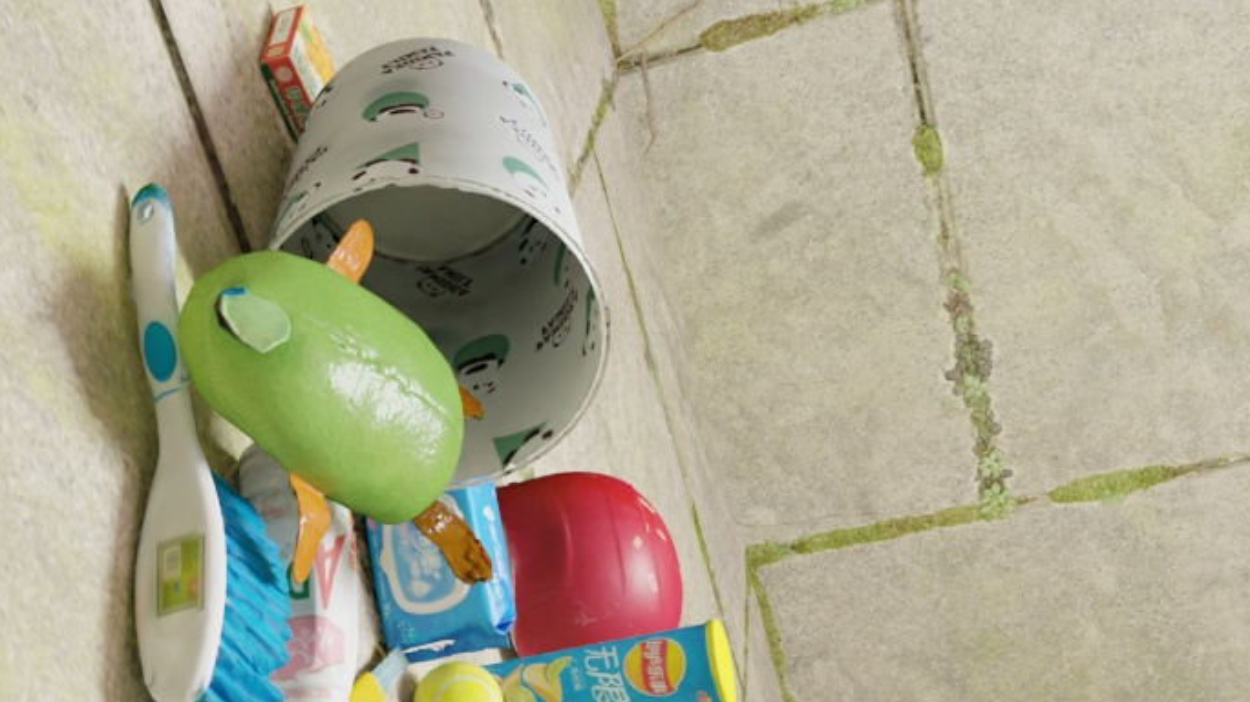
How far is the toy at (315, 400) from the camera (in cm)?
92.3
